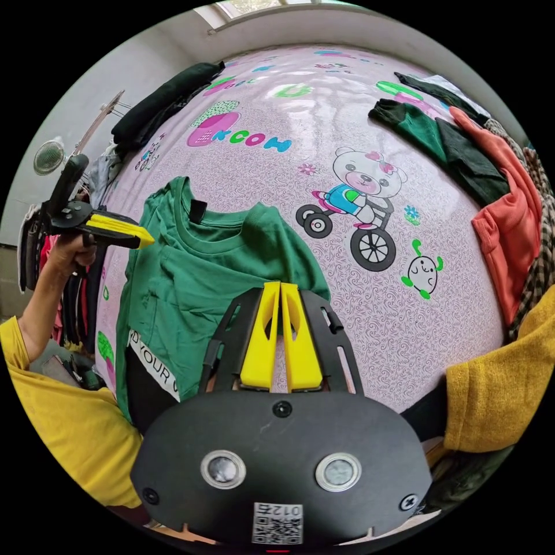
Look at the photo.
<question>Please estimate how far the point at (200, 208) lies from the point at (389, 389). Use cm.</question>
<answer>39.9</answer>
<question>What is the distance between the camera and the point at (200, 208) (cm)?</question>
<answer>23.7</answer>
<question>Which of the point at (413, 321) and the point at (136, 325) is at the front, depth-wise?</question>
<answer>point at (413, 321)</answer>
<question>Distance from the point at (289, 137) to the point at (206, 334) (cm)?</question>
<answer>36.4</answer>
<question>Which is more close to camera, the point at (389, 389) or the point at (289, 137)?</question>
<answer>point at (389, 389)</answer>
<question>Compute the depth of the point at (336, 192) in camera coordinates. Use cm.</question>
<answer>19.7</answer>
<question>I want to know how far the point at (206, 334) is from the camera. Use cm.</question>
<answer>21.9</answer>
